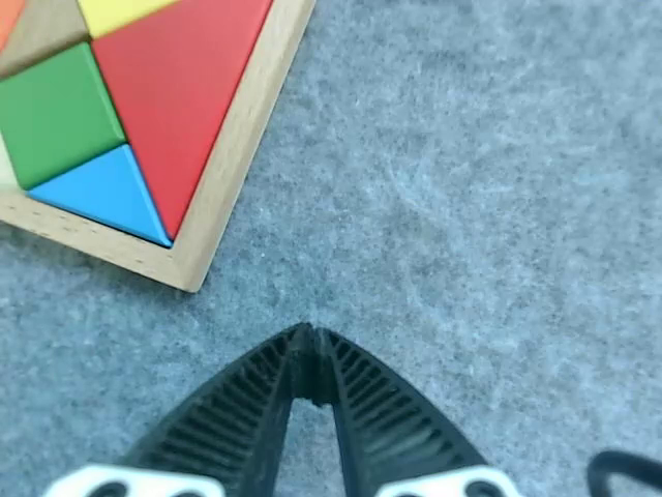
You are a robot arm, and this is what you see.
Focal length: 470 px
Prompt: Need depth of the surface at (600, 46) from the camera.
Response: 14.4 centimetres

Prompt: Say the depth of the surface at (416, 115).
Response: 14.4 centimetres

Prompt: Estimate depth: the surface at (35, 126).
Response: 14.0 centimetres

